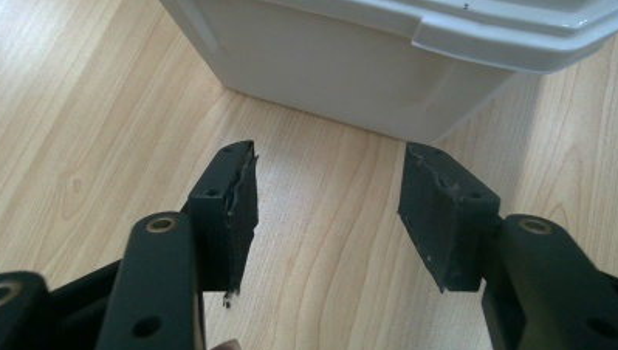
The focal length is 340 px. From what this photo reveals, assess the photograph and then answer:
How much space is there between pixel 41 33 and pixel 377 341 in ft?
1.067

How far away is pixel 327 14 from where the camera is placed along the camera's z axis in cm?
10.7

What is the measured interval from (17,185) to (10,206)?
15mm

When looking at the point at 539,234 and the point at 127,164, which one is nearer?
the point at 539,234

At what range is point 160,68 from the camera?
242 millimetres

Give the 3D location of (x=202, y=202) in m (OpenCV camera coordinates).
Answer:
(-0.024, 0.006, 0.077)

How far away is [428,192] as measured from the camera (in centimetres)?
9.3

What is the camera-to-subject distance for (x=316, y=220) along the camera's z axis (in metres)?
0.212

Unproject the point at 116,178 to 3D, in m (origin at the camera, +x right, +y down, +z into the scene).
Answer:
(-0.130, 0.003, 0.226)

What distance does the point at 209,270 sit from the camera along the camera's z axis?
0.263 ft

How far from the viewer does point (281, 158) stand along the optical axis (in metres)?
0.222

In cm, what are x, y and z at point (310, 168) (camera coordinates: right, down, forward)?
(0.1, -0.5, 21.9)

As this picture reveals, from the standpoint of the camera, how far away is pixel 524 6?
8.6cm

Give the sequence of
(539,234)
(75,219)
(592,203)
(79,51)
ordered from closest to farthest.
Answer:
(539,234), (592,203), (75,219), (79,51)

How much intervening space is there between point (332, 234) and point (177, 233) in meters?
0.147

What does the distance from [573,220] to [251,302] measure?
7.91 inches

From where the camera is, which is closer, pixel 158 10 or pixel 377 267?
pixel 377 267

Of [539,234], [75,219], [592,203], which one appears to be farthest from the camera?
[75,219]

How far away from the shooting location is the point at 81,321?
6.5cm

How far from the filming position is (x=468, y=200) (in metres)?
0.076

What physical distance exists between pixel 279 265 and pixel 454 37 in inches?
6.28

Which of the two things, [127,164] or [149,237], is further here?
[127,164]

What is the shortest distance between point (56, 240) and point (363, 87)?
220mm
